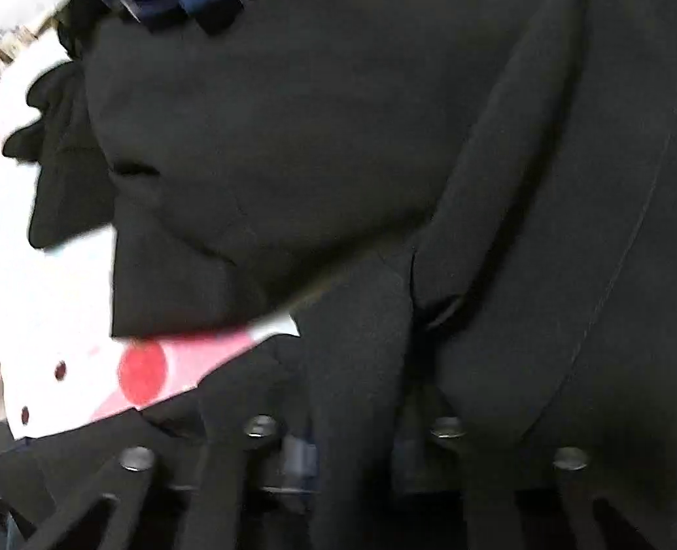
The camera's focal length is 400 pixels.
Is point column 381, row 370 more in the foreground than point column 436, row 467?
No

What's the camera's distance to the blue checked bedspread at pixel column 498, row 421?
I can't find the blue checked bedspread in this picture.

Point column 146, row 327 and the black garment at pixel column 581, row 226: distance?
About 17.4 centimeters

